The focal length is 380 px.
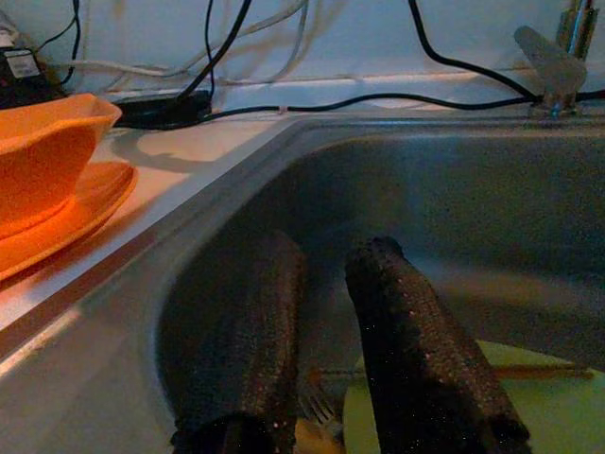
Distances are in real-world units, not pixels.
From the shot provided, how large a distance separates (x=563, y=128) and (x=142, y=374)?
37.7cm

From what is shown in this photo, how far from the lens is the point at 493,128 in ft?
1.165

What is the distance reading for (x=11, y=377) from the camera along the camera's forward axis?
129mm

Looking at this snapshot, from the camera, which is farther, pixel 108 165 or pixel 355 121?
pixel 355 121

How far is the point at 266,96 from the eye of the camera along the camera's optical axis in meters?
0.482

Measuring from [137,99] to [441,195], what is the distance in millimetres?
407

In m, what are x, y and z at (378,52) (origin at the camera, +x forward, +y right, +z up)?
(0.423, 0.085, 0.190)

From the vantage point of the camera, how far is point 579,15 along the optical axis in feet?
1.076

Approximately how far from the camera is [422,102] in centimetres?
42.3

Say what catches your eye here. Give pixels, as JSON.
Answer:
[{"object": "green plate", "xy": [546, 405]}]

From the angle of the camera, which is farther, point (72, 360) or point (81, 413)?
point (72, 360)

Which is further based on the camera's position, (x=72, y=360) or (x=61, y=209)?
(x=61, y=209)

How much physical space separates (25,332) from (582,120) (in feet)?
1.409

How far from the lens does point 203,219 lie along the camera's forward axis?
0.774 ft

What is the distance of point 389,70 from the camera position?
429mm

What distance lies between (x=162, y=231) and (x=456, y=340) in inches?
7.60

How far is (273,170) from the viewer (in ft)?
1.047

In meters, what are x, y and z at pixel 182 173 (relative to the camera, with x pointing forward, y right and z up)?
(0.323, -0.103, 0.041)
